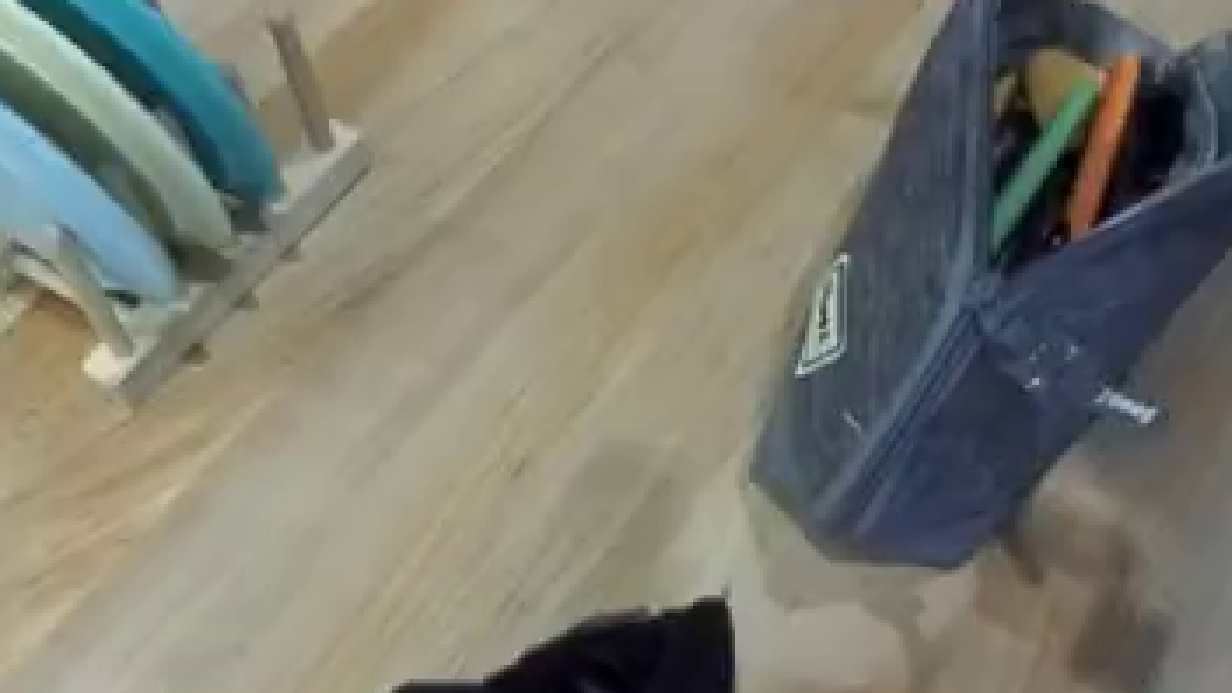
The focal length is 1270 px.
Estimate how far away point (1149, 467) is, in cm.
42.7
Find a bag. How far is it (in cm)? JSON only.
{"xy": [964, 355], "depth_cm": 34.3}
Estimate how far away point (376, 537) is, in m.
0.40
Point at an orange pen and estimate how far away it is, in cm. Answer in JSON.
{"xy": [1111, 124], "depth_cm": 43.5}
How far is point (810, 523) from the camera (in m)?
0.40
